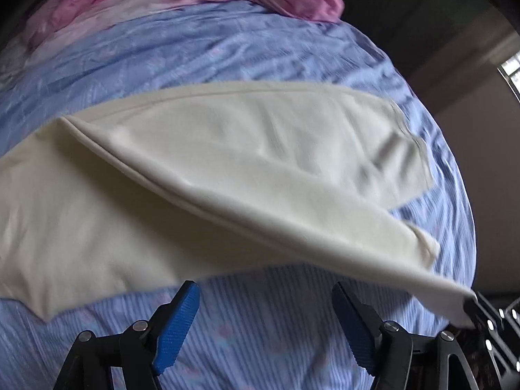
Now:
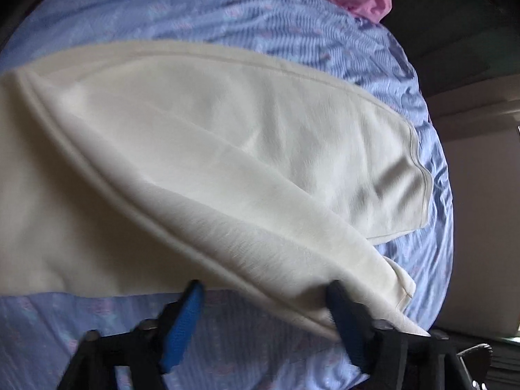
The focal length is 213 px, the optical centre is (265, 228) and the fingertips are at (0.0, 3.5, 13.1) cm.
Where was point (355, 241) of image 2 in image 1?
[367, 207]
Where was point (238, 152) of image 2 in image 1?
[252, 158]
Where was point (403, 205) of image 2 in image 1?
[404, 172]
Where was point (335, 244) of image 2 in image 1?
[350, 214]
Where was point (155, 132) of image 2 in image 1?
[187, 153]
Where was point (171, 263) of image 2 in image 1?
[219, 247]
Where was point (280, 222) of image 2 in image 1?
[299, 200]
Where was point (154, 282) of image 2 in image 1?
[208, 266]
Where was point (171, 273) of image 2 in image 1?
[221, 254]
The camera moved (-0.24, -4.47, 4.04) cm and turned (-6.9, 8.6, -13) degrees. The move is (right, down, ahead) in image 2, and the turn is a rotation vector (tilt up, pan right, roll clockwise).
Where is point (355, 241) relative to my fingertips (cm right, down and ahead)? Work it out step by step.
In image 1: (367, 207)
Lens distortion: small
Corrected for the turn = (367, 207) rotated by (6.9, -8.6, 13) degrees = (336, 202)
Disparity in y = 202 − 241 = -39 px
Pixels from centre = 202 − 228 = -26 px
Depth = (focal length × move down − pixels from centre × move ahead) / disparity = (213 × (-4.47) − (-26) × 4.04) / (-39) = (-952.11 − (-105.04)) / (-39) = -847.07 / (-39) = 21.7 cm
Right of the camera ≈ 9.9 cm
Down from the camera ≈ 1.5 cm
Offset = (right, down, depth) − fingertips = (9.9, 1.5, 21.7) − (0.0, 3.5, 13.1) = (9.9, -2.0, 8.6) cm
Between the fingers? no
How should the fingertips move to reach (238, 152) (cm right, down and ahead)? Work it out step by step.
In image 1: (252, 158)
Lens distortion: small
Corrected for the turn = (252, 158) rotated by (6.9, -8.6, 13) degrees = (239, 122)
Disparity in y = 122 − 152 = -30 px
Pixels from centre = 122 − 228 = -106 px
Depth = (focal length × move down − pixels from centre × move ahead) / disparity = (213 × (-4.47) − (-106) × 4.04) / (-30) = (-952.11 − (-428.24)) / (-30) = -523.87 / (-30) = 17.5 cm
Right of the camera ≈ -2.3 cm
Down from the camera ≈ -6.5 cm
Offset = (right, down, depth) − fingertips = (-2.3, -6.5, 17.5) − (0.0, 3.5, 13.1) = (-2.3, -10.0, 4.4) cm
Between the fingers? no
